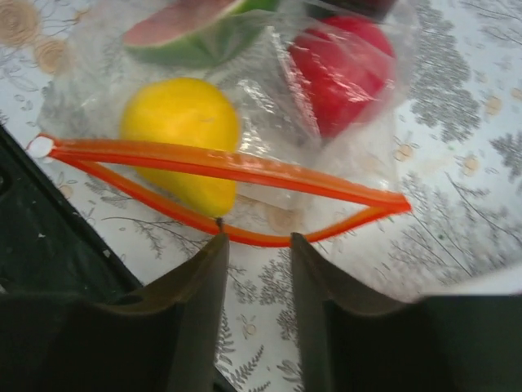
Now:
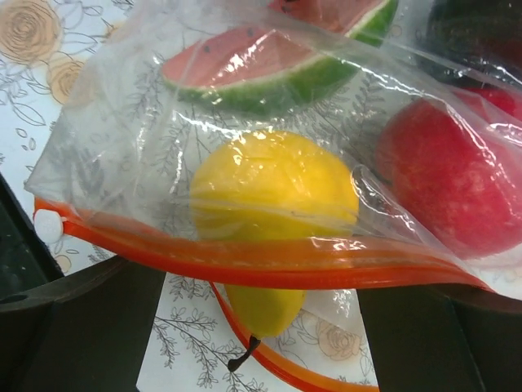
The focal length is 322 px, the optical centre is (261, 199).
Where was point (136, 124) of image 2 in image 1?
[108, 81]
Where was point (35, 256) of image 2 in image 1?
[43, 191]
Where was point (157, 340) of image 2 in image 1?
[146, 239]
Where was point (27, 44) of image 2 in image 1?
[14, 31]
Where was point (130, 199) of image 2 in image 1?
[111, 135]
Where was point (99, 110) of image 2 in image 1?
[78, 74]
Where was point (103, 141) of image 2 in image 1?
[85, 96]
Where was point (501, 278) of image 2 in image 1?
[393, 159]
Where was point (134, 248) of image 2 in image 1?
on the gripper
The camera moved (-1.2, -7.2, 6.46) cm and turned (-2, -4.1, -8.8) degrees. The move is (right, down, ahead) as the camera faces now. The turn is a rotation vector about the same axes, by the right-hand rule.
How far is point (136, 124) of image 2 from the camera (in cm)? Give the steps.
Same point in image 1: (108, 81)
Lens distortion: small
Without the rotation = (108, 81) rotated by (2, 4.1, 8.8) degrees = (153, 52)
Shift in y = 52 − 124 = -72 px
Pixels from centre = 52 − 199 = -147 px
Depth = (focal length × move down − pixels from centre × move ahead) / shift = (322 × (-7.2) − (-147) × 6.46) / (-72) = (-2318.4 − (-949.62)) / (-72) = -1368.78 / (-72) = 19.0 cm
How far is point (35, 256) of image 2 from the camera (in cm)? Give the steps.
Same point in image 1: (43, 191)
Lens distortion: small
Without the rotation = (43, 191) rotated by (2, 4.1, 8.8) degrees = (79, 150)
Shift in y = 150 − 256 = -106 px
Pixels from centre = 150 − 199 = -49 px
Depth = (focal length × move down − pixels from centre × move ahead) / shift = (322 × (-7.2) − (-49) × 6.46) / (-106) = (-2318.4 − (-316.54)) / (-106) = -2001.86 / (-106) = 18.9 cm
